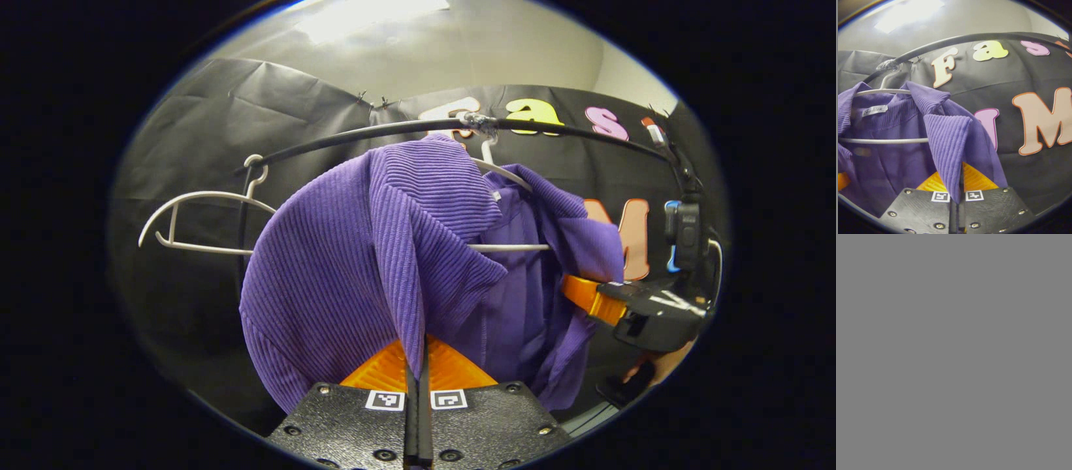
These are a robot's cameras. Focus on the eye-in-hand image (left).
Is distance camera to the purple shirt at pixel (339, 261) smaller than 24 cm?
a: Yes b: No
a
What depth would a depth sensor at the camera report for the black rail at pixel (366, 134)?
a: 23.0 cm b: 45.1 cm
a
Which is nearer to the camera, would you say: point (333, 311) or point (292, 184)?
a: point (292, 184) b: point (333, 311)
b
